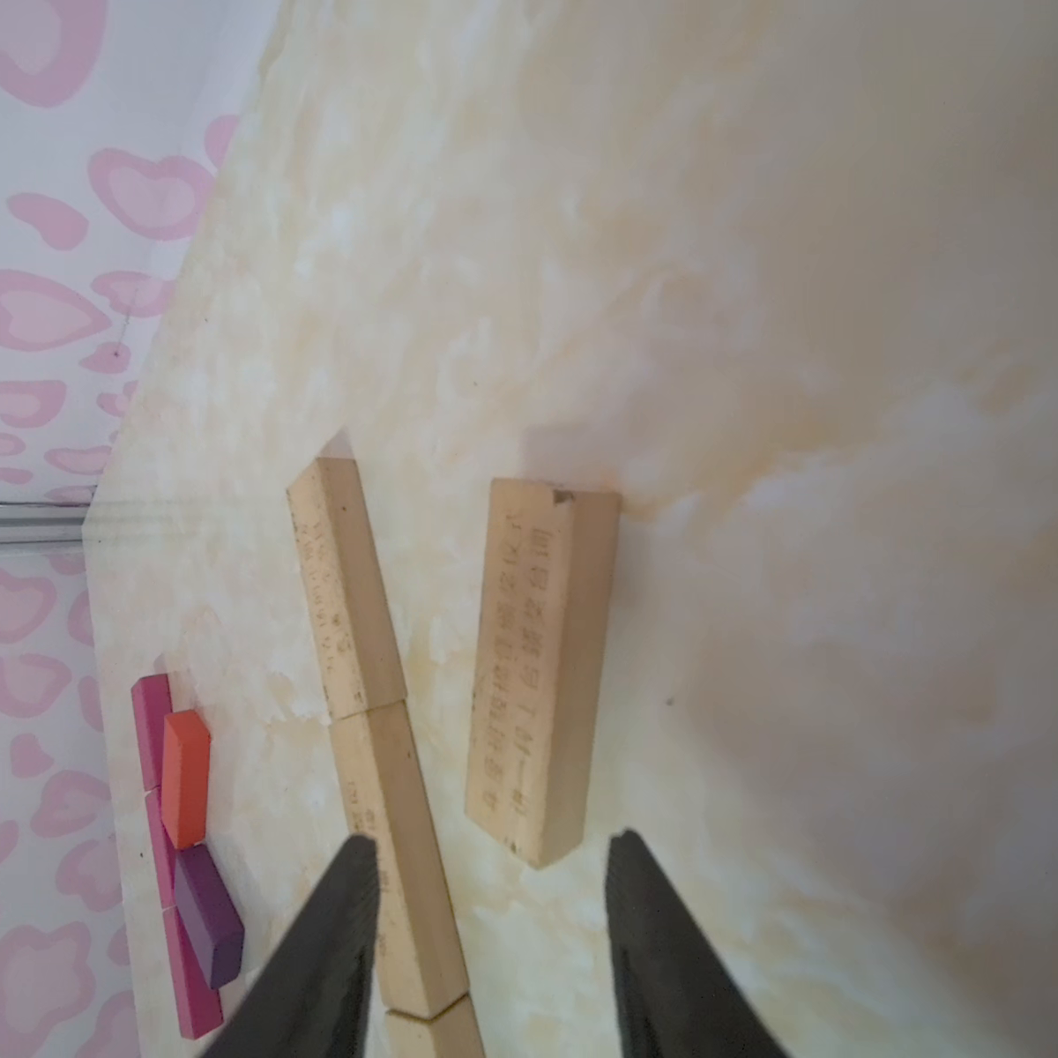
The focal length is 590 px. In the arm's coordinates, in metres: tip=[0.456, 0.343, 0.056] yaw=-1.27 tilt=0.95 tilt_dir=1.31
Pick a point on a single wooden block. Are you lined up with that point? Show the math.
Single wooden block: at (543, 668)
Going straight down, the gripper lands at: (638, 794)
Gap right in the picture ≈ -0.013 m
Gap up in the picture ≈ 0.024 m
Picture right, in the arm's axes = (cos(yaw), sin(yaw)) = (cos(-1.27), sin(-1.27)) = (0.296, -0.955)
Picture up, in the arm's axes = (-sin(yaw), cos(yaw)) = (0.955, 0.296)
Move = gap right × picture right + gap up × picture up = -0.013 × (0.296, -0.955) + 0.024 × (0.955, 0.296) = (0.019, 0.020) m
Target = tip + move = (0.456, 0.343) + (0.019, 0.020) = (0.475, 0.363) m
Length of the move = √(0.019² + 0.020²) = 0.028 m
Lined up (within 0.02 m)? 0.028 ≥ 0.02, so no
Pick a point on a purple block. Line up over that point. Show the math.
Purple block: at (208, 924)
Going straight down, the gripper lands at: (638, 794)
Gap right in the picture ≈ -0.229 m
Gap up in the picture ≈ -0.130 m
Picture right, in the arm's axes = (cos(yaw), sin(yaw)) = (cos(-1.27), sin(-1.27)) = (0.296, -0.955)
Picture up, in the arm's axes = (-sin(yaw), cos(yaw)) = (0.955, 0.296)
Move = gap right × picture right + gap up × picture up = -0.229 × (0.296, -0.955) + (-0.130) × (0.955, 0.296) = (-0.192, 0.180) m
Target = tip + move = (0.456, 0.343) + (-0.192, 0.180) = (0.264, 0.523) m
Length of the move = √((-0.192)² + 0.180²) = 0.263 m
Lined up before moving (within 0.02 m)? 0.263 ≥ 0.02, so no
